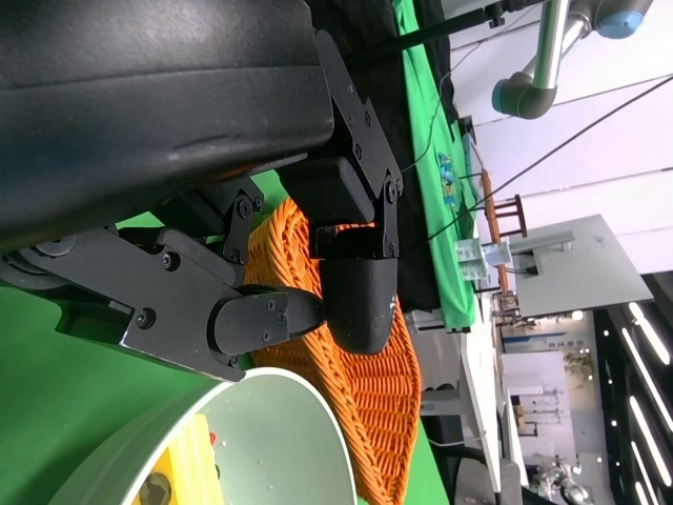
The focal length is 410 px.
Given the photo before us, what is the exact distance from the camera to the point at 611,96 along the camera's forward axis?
1605 millimetres

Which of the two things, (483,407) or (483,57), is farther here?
(483,57)

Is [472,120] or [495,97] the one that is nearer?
[495,97]

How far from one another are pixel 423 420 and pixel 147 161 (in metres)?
1.437

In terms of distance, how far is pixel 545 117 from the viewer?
1.717 m

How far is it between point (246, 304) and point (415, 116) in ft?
2.573

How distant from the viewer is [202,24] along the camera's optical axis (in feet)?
0.214

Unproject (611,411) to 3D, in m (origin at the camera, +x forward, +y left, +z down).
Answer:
(4.644, -3.035, 1.795)

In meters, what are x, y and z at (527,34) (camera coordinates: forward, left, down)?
(1.518, -0.679, -0.812)

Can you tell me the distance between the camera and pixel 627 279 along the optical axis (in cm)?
119.8

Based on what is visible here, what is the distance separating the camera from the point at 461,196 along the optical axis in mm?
1109

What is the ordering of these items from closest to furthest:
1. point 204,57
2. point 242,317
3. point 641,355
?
1. point 204,57
2. point 242,317
3. point 641,355

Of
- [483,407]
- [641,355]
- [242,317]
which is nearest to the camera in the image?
[242,317]

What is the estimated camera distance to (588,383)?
4.771m

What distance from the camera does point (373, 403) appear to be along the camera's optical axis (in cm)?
45.6

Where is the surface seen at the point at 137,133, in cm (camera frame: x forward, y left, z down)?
(5.7, 2.9, -1.7)

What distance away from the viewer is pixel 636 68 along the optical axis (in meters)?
1.525

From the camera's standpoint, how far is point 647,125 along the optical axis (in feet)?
5.381

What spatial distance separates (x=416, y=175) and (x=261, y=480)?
712mm

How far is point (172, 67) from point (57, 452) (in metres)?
0.215

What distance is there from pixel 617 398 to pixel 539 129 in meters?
4.215

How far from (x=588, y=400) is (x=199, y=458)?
18.522 feet

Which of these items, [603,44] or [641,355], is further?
[641,355]
